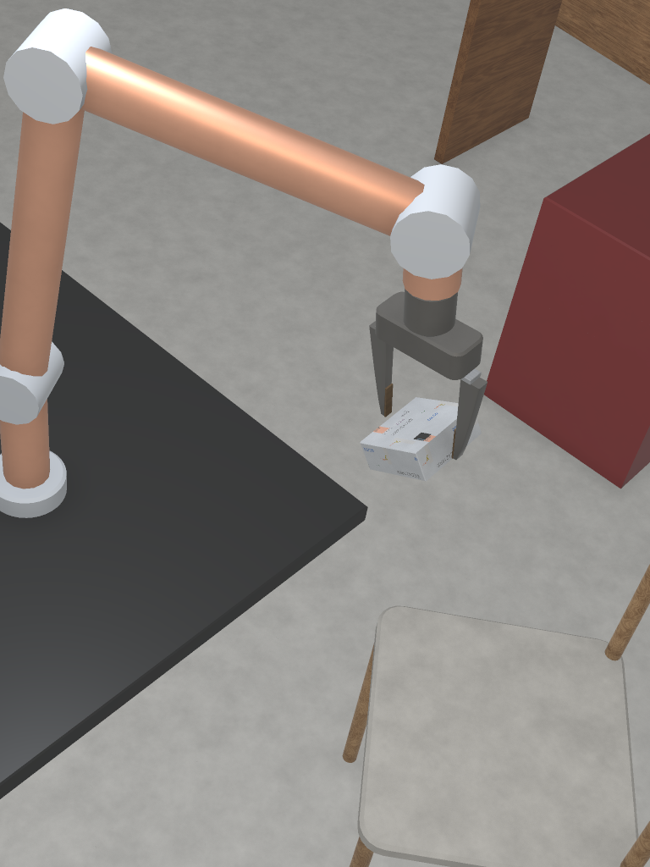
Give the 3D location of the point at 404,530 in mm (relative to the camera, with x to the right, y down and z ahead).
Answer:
(181, 222, 2782)

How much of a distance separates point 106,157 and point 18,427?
8.003 ft

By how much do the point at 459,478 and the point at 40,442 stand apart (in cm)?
163.6

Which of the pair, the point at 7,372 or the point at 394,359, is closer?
the point at 7,372

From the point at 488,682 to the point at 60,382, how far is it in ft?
2.765

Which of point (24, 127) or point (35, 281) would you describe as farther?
point (35, 281)

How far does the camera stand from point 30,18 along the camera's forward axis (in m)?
4.195

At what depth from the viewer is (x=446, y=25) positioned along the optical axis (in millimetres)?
4577

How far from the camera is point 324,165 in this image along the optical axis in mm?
1078

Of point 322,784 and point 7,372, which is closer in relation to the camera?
point 7,372

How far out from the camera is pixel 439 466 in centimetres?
127.4

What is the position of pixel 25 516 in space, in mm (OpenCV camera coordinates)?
(-364, 101, 1477)

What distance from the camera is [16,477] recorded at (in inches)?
57.38

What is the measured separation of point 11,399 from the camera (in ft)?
4.422

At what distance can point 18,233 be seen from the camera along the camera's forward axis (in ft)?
3.948

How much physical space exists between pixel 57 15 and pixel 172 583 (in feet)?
2.167

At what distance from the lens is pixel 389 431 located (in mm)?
1308

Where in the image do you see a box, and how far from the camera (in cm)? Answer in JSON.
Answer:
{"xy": [415, 439], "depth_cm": 127.2}
